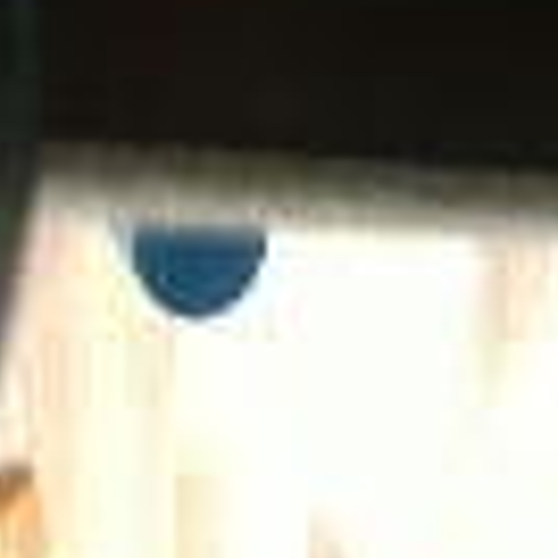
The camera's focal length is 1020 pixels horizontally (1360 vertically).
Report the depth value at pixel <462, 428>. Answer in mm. The camera is 762 millimeters from pixel <462, 428>.
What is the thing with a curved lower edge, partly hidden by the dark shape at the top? A blue rounded object, not clearly identifiable
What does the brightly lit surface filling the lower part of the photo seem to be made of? Wood, or something that looks like it
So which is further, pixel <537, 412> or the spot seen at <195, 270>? I'd go with pixel <537, 412>.
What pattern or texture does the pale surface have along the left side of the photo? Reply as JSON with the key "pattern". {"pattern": "faint streaks like wood grain"}
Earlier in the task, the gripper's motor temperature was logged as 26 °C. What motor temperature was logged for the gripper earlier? 26 °C
